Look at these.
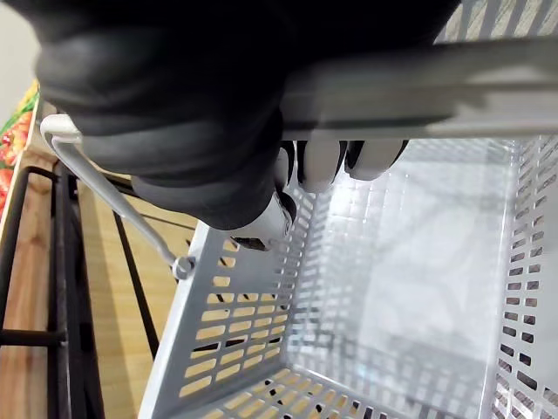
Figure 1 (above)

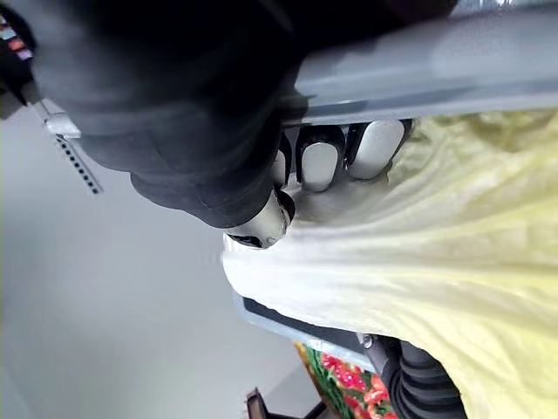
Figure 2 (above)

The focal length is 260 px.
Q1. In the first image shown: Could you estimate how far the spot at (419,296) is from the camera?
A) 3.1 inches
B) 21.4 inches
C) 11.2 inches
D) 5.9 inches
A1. C

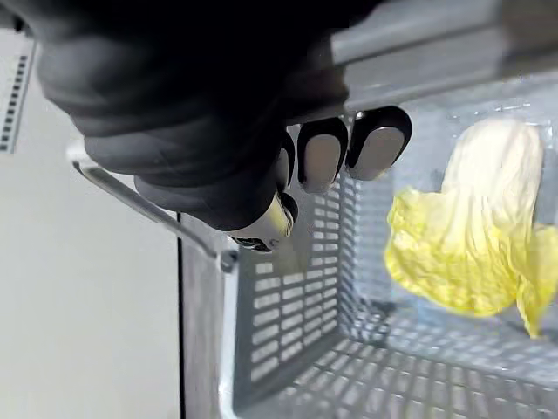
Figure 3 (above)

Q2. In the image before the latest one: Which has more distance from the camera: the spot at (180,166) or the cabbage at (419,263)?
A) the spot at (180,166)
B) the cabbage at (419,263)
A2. B

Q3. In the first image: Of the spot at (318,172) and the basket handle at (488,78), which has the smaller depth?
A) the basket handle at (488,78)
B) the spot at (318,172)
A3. A

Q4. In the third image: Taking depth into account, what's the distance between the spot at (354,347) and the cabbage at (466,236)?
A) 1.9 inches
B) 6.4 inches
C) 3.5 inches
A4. B

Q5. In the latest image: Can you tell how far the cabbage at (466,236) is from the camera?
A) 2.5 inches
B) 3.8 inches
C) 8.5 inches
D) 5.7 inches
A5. C

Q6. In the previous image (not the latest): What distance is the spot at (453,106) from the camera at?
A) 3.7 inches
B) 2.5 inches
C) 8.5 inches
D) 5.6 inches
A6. B

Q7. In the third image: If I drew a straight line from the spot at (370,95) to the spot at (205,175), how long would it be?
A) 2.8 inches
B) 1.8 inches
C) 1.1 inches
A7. B

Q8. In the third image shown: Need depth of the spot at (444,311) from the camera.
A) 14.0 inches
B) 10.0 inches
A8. B

